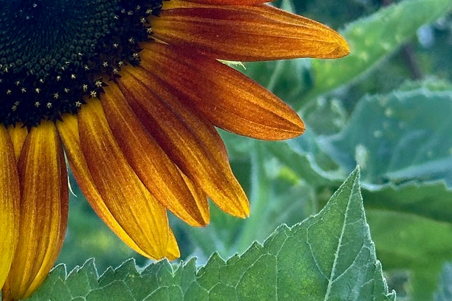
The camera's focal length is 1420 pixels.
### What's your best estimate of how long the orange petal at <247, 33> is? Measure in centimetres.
Roughly 4.8 cm.

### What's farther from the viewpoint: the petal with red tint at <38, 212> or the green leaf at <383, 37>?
The more distant is the green leaf.

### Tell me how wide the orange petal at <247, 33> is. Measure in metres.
Something like 0.012 m.

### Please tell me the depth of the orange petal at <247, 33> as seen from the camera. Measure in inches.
I'd say 13.7 in.

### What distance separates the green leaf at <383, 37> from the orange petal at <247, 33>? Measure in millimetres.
That's roughly 135 mm.

